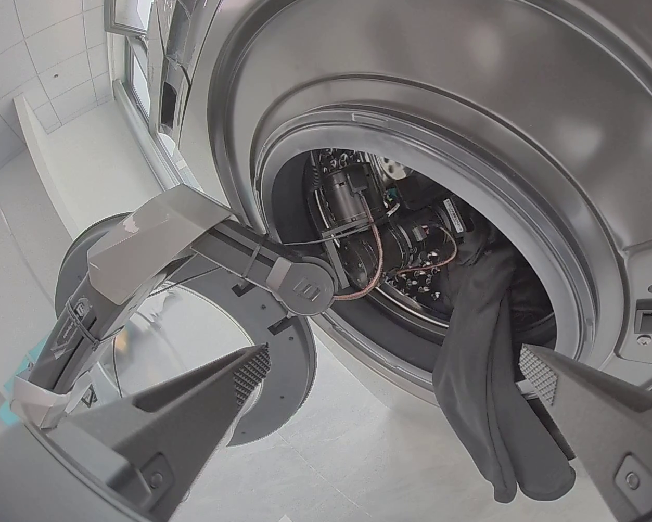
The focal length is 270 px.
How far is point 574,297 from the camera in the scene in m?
0.102

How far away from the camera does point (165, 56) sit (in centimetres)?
20.6

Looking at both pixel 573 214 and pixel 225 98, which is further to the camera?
pixel 225 98

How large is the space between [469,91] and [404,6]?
42 millimetres

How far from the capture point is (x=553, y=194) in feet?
0.270

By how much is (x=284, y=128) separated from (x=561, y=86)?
16.4 centimetres

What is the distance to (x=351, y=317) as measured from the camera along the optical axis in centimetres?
37.7

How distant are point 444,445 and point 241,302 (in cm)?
50.2

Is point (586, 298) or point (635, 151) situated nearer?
point (635, 151)

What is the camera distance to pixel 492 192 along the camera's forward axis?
99 mm

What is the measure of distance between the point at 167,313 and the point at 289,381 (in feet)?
0.672

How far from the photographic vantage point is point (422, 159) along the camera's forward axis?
0.369 feet

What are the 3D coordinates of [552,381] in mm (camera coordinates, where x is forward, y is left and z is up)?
(69, -73, -45)

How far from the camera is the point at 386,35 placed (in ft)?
0.273

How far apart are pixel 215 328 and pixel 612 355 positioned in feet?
1.391

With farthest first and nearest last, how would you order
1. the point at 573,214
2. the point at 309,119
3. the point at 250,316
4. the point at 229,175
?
the point at 250,316 > the point at 229,175 > the point at 309,119 > the point at 573,214

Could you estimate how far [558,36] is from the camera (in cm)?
4.2

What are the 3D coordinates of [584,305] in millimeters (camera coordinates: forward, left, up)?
(101, -130, -30)

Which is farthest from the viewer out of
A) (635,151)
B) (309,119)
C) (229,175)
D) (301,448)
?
(301,448)

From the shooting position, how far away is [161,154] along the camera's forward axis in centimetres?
286.0

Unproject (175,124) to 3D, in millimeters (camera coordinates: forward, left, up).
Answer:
(314, 206, 168)

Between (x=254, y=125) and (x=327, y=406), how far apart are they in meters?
0.805

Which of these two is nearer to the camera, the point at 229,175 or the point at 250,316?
the point at 229,175
